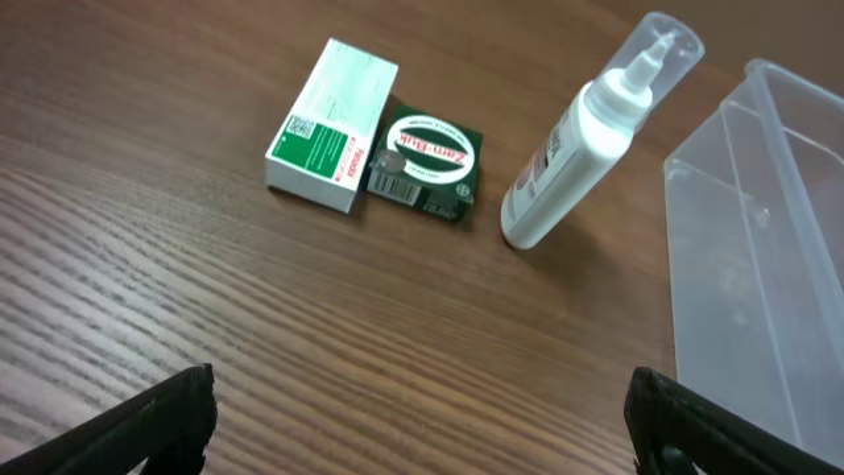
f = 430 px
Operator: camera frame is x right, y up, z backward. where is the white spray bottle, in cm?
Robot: 8.1, 5.0, -20.1
